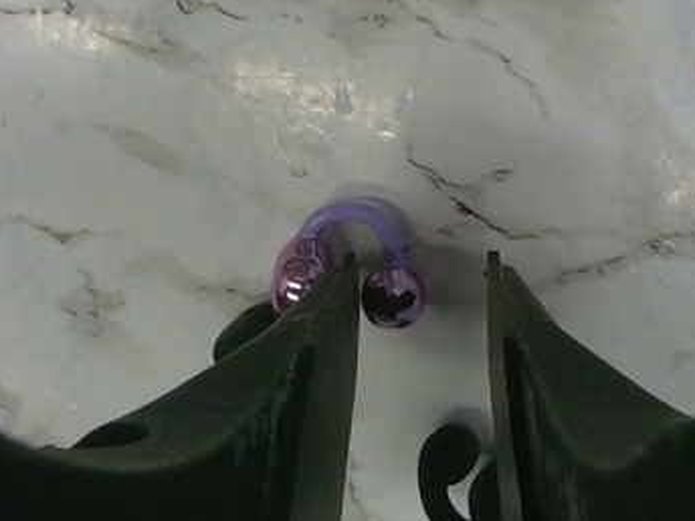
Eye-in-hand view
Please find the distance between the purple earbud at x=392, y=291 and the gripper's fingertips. Roughly 10 millimeters.
